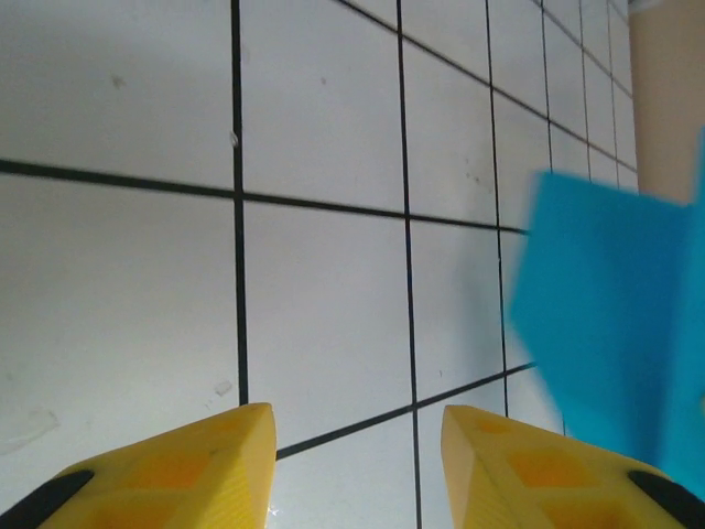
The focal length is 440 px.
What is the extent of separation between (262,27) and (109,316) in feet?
0.411

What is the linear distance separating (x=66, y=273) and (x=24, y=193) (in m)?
0.024

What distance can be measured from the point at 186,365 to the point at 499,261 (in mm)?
224

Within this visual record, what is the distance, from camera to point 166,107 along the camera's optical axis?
0.146 metres

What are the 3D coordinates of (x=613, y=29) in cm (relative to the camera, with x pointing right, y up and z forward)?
(32.4, 29.4, 53.2)

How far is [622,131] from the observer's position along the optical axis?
1.786 feet

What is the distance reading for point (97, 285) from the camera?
129 mm

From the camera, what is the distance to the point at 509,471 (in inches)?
2.55

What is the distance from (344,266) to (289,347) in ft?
0.151

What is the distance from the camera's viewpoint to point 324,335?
18.9 cm

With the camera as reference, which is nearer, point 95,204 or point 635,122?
point 95,204

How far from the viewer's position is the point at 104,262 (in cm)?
13.0

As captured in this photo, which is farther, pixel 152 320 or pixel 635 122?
pixel 635 122

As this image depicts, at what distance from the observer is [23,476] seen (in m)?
0.114

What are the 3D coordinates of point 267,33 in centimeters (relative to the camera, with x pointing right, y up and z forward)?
(-3.4, 9.5, 17.6)

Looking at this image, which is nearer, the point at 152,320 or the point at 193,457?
the point at 193,457

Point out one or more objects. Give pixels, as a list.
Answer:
- blurred teal paper [624, 330]

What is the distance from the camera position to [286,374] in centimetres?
17.4
